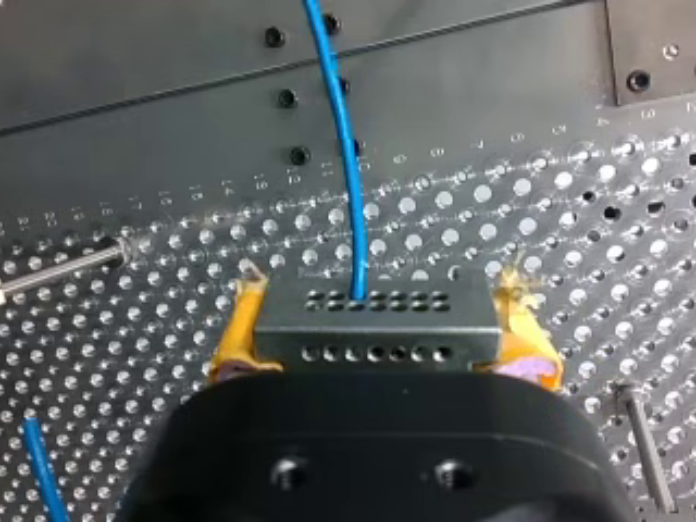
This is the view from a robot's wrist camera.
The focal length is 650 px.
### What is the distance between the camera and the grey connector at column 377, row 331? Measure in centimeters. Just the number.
11.0

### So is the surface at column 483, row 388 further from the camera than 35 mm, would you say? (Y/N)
Y

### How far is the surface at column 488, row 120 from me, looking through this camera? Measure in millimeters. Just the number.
324

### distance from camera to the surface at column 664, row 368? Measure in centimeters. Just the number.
32.8

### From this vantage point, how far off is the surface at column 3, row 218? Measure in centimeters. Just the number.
41.7

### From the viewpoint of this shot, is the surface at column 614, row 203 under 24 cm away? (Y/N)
N

